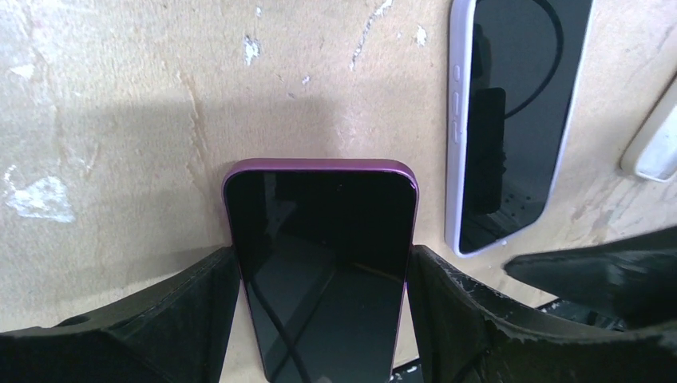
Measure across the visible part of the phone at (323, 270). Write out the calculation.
True size ≈ 6.9 cm
Endpoints: (240, 270), (405, 270)
Apparent size = 405 - 240 = 165 px
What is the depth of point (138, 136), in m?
0.115
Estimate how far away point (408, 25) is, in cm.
13.8
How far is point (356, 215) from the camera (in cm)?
12.7
